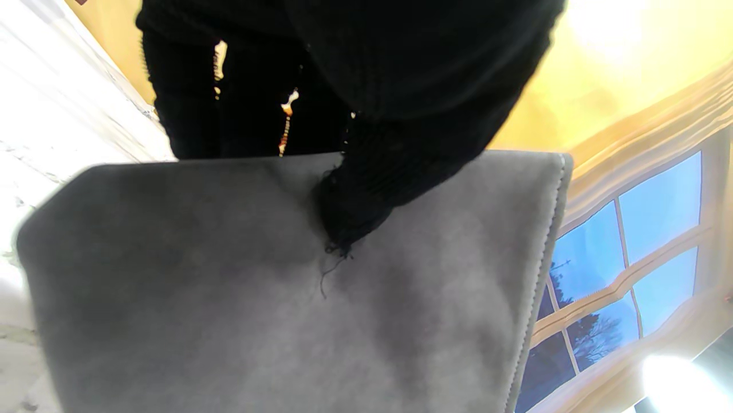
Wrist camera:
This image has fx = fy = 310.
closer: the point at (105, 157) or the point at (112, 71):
The point at (105, 157)
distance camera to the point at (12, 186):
20.7 centimetres
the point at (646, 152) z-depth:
64.0 centimetres
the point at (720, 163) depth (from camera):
68.8 centimetres
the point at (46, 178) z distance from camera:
23.6 centimetres
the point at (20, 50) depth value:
28.6 centimetres
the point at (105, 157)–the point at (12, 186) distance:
11.7 centimetres
